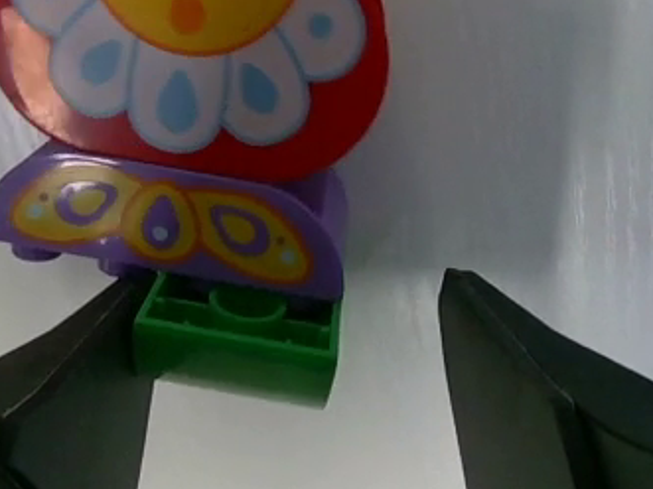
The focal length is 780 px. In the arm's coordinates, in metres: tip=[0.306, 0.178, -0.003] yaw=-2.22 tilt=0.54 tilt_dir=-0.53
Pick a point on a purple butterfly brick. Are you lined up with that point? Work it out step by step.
Purple butterfly brick: pixel (166, 217)
Going straight down, the gripper lands at: (297, 295)
Error right in the image ≈ -0.019 m
Error up in the image ≈ 0.023 m
Image right, in the arm's axes = (cos(yaw), sin(yaw)) = (cos(-2.22), sin(-2.22)) = (-0.605, -0.797)
Image up, in the arm's axes = (-sin(yaw), cos(yaw)) = (0.797, -0.605)
Move = error right * image right + error up * image up = -0.019 * (-0.605, -0.797) + 0.023 * (0.797, -0.605) = (0.030, 0.001) m
New position = tip + move = (0.306, 0.178) + (0.030, 0.001) = (0.336, 0.179) m
Length of the move = sqrt(0.030^2 + 0.001^2) = 0.030 m
Lined up (within 0.02 m)? 0.030 >= 0.02, so no
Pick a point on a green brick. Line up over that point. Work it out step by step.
Green brick: pixel (245, 336)
Going straight down, the gripper lands at: (297, 295)
Error right in the image ≈ -0.006 m
Error up in the image ≈ 0.005 m (measured in the arm's xy plane; from this camera angle, the point appears below the landing spot)
Image right, in the arm's axes = (cos(yaw), sin(yaw)) = (cos(-2.22), sin(-2.22)) = (-0.605, -0.797)
Image up, in the arm's axes = (-sin(yaw), cos(yaw)) = (0.797, -0.605)
Move = error right * image right + error up * image up = -0.006 * (-0.605, -0.797) + 0.005 * (0.797, -0.605) = (0.008, 0.002) m
New position = tip + move = (0.306, 0.178) + (0.008, 0.002) = (0.314, 0.180) m
Length of the move = sqrt(0.008^2 + 0.002^2) = 0.008 m
Lined up before moving (within 0.02 m)? 0.008 < 0.02, so yes
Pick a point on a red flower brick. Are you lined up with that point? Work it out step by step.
Red flower brick: pixel (184, 34)
Going straight down, the gripper lands at: (297, 295)
Error right in the image ≈ -0.015 m
Error up in the image ≈ 0.053 m
Image right, in the arm's axes = (cos(yaw), sin(yaw)) = (cos(-2.22), sin(-2.22)) = (-0.605, -0.797)
Image up, in the arm's axes = (-sin(yaw), cos(yaw)) = (0.797, -0.605)
Move = error right * image right + error up * image up = -0.015 * (-0.605, -0.797) + 0.053 * (0.797, -0.605) = (0.051, -0.020) m
New position = tip + move = (0.306, 0.178) + (0.051, -0.020) = (0.357, 0.158) m
Length of the move = sqrt(0.051^2 + (-0.020)^2) = 0.055 m
Lined up (within 0.02 m)? 0.055 >= 0.02, so no
